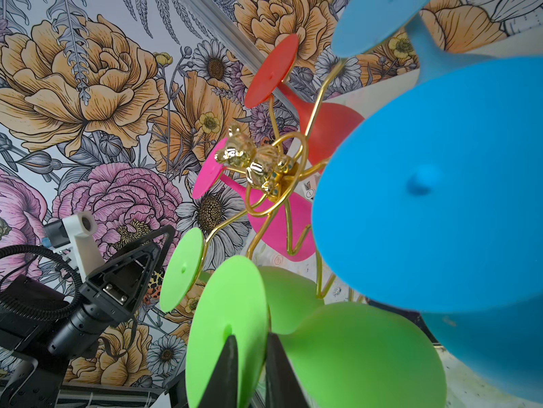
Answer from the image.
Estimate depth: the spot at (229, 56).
Roughly 68.7 cm from the viewpoint.
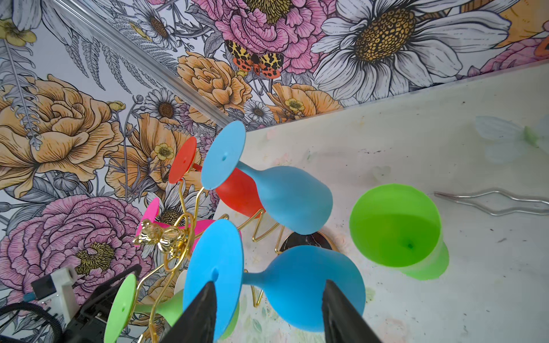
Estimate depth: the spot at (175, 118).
Roughly 72.9 cm from the viewpoint.
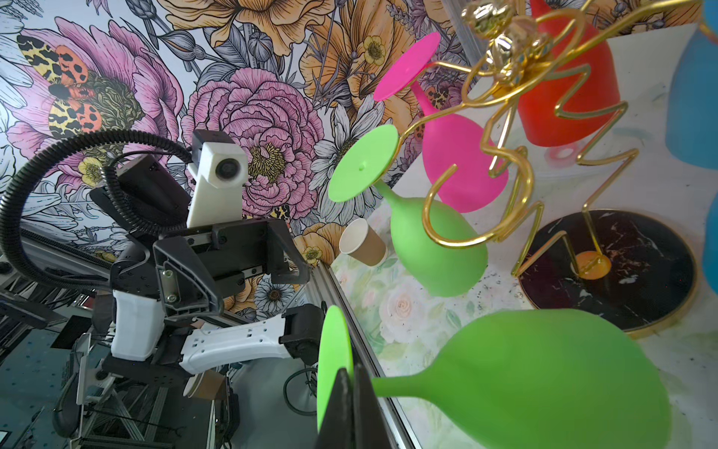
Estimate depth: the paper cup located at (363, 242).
Roughly 53.6 cm from the viewpoint.
